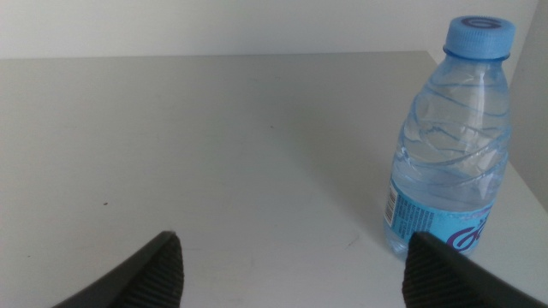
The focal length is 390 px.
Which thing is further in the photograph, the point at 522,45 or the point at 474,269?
the point at 522,45

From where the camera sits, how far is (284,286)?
26.7cm

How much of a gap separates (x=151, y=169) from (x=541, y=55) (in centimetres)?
57.7

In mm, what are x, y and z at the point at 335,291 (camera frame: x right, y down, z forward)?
(41, 94, 263)

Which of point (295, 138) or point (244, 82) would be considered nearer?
point (295, 138)

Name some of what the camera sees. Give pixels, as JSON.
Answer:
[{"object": "water bottle", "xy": [449, 145]}]

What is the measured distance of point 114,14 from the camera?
23.16 inches

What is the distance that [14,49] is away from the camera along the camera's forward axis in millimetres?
621

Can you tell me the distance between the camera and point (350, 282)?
0.882ft

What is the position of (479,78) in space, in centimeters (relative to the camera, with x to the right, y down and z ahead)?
(10.6, -3.9, 20.1)

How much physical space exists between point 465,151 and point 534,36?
507 millimetres

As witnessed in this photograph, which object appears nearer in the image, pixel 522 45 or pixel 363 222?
pixel 363 222

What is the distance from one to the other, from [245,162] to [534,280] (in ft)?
0.824

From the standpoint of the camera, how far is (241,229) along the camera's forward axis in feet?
1.019

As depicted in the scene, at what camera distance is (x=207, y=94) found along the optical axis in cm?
50.6

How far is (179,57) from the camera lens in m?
0.609

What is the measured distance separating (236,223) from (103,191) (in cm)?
13.1

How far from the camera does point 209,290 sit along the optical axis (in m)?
0.266
